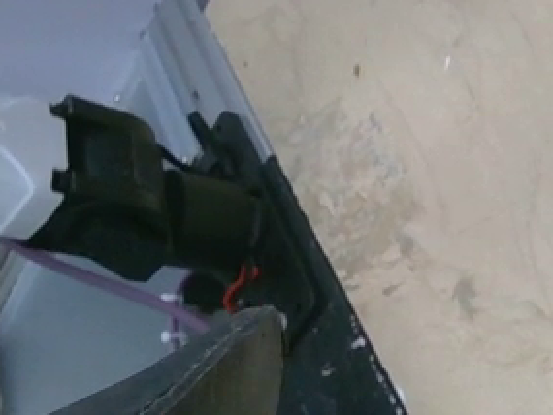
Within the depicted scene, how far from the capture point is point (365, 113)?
1.719 ft

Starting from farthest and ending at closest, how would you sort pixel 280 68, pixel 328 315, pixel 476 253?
pixel 280 68
pixel 328 315
pixel 476 253

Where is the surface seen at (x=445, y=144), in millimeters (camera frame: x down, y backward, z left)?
(-35, -457, -92)

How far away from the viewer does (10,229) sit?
491mm

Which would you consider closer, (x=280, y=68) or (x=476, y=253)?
(x=476, y=253)

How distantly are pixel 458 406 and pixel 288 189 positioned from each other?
21.4 centimetres

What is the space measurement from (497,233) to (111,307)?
1.428 ft

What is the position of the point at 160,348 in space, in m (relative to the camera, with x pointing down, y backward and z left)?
(0.107, -0.677, 0.084)

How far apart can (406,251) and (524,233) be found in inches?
3.41

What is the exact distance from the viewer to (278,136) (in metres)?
0.604

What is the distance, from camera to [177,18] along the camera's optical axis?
0.760m

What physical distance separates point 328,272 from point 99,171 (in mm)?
142

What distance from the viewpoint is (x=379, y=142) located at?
1.661ft

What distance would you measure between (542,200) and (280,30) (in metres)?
0.295

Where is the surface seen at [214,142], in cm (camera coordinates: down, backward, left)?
(-4.7, -64.1, 4.2)

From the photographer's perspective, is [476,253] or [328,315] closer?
[476,253]

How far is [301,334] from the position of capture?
0.528 metres

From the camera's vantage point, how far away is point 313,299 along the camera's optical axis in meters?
0.520

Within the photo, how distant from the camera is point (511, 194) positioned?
41.0cm

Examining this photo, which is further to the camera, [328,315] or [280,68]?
[280,68]

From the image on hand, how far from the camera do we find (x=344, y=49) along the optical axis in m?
0.556

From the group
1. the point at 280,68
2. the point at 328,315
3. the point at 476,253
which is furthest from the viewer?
the point at 280,68

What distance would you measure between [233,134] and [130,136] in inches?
4.76
